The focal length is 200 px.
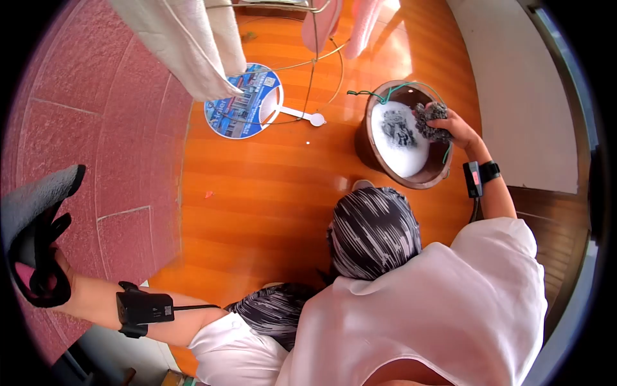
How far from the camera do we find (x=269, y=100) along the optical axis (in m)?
0.56

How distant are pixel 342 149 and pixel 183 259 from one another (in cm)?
66.4

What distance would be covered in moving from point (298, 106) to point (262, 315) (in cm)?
55.9

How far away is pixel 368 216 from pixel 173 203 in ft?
1.92

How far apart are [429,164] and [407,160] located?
70 millimetres

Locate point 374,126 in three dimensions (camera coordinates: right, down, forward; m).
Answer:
(0.191, -0.182, 0.479)

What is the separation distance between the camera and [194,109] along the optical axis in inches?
24.53

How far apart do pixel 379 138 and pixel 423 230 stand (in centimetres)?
38.8

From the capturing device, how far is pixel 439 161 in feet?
1.49

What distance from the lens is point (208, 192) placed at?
0.58 meters

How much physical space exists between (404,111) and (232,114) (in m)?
0.52

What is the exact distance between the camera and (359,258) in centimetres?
22.3

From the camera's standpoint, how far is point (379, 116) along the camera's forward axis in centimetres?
47.7

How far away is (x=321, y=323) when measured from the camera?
23.7cm

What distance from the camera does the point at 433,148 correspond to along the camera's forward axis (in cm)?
48.0

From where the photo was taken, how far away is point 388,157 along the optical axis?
0.49 meters

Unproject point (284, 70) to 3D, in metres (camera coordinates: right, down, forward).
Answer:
(-0.061, -0.408, 0.558)

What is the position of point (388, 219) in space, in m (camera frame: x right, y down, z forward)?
(0.101, 0.029, 0.217)
